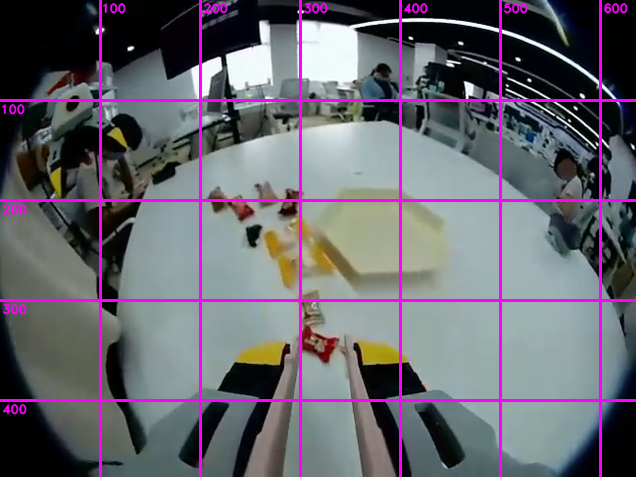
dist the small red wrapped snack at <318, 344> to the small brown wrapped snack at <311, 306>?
It's about 5.0 centimetres.
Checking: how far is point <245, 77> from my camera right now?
Roughly 314.9 centimetres from the viewpoint.
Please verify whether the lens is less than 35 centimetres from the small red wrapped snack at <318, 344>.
yes
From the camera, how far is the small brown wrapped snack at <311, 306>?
24.7 centimetres.
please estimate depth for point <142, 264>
About 29.7 centimetres.
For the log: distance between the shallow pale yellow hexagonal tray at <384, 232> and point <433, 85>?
About 401.4 centimetres apart.
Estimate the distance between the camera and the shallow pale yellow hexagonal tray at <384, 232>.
Looks like 34.0 centimetres.
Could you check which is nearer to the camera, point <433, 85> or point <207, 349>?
I'd say point <207, 349>.
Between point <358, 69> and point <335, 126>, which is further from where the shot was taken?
It would be point <358, 69>.
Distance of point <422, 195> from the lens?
I'd estimate 43.5 centimetres.
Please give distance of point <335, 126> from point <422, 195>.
They're about 61.5 centimetres apart.
